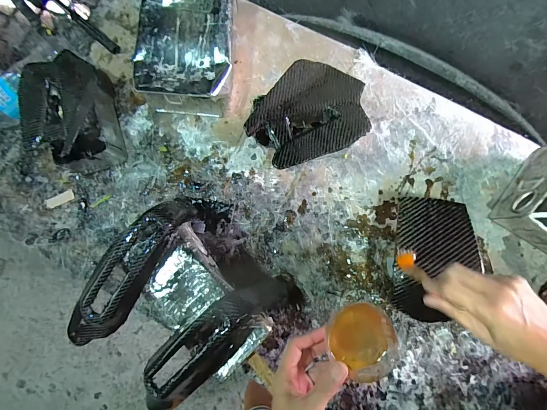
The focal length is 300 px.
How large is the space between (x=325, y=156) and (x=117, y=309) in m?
0.445

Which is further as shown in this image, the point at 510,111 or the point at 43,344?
the point at 43,344

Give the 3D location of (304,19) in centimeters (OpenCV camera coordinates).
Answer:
(12.0, -70.5, 115.2)

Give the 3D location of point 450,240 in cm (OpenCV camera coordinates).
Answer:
(25.9, 5.2, 44.2)

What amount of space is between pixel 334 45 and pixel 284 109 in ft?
0.876

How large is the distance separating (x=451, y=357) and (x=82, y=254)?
0.718m

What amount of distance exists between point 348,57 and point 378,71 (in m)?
0.071

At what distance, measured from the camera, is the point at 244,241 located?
1.954 feet

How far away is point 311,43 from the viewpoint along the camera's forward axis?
2.089 feet

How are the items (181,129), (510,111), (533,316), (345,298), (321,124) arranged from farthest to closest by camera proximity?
(510,111) > (181,129) > (345,298) > (321,124) > (533,316)

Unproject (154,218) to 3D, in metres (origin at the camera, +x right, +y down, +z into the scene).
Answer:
(-0.157, 0.017, 0.401)

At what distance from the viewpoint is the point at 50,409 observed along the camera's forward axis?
3.973ft

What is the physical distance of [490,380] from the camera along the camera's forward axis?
0.528 metres

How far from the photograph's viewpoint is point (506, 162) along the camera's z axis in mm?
578

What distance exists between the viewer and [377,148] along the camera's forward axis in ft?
1.987

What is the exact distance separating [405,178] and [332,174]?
141 mm

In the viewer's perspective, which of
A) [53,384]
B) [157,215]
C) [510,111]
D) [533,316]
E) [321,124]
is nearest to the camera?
[533,316]

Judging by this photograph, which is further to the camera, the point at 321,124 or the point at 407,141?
the point at 407,141

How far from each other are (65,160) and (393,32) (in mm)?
1098

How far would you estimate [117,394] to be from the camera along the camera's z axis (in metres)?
1.218

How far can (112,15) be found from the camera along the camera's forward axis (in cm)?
65.3

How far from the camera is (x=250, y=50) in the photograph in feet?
2.104

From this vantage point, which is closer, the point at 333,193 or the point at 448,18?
the point at 333,193
